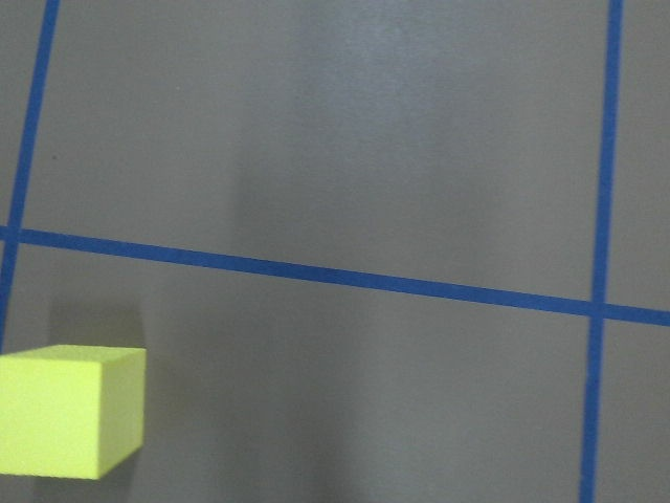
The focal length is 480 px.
[request] Quick one: depth of pixel (x=329, y=253)?
1) 15.9cm 2) 32.9cm
[reply] 2
[request] What distance separates pixel (x=544, y=240) from the camera?
1) 15.5cm 2) 32.7cm
[reply] 2
[request] Camera distance of pixel (x=586, y=115)?
1) 33.3cm 2) 62.1cm
[reply] 1
[request] Could you work out the distance between pixel (x=544, y=240) and pixel (x=649, y=191)?
1) 8.0cm 2) 4.8cm
[reply] 1
[request] Please report the distance between the lens and pixel (x=445, y=362).
1) 32.3cm 2) 148.0cm 3) 53.6cm 4) 89.1cm
[reply] 1
[request] Along the viewing direction, how far away is pixel (x=412, y=469)?
1) 31.8cm 2) 18.1cm 3) 10.3cm
[reply] 1
[request] Could you estimate how far pixel (x=649, y=191) is from the camera?
1) 15.4cm 2) 149.8cm 3) 32.9cm 4) 70.2cm
[reply] 3
